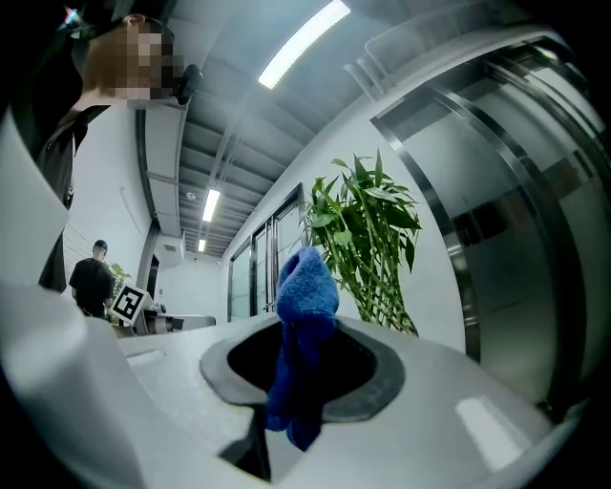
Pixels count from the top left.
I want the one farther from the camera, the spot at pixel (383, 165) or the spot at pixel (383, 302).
the spot at pixel (383, 165)
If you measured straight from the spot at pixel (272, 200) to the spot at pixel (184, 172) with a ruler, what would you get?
roughly 1.8 metres
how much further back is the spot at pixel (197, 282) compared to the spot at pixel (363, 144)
roughly 3.1 metres
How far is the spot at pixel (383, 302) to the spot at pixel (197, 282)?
roughly 5.8 metres
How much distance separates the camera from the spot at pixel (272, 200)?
roughly 2.6 metres
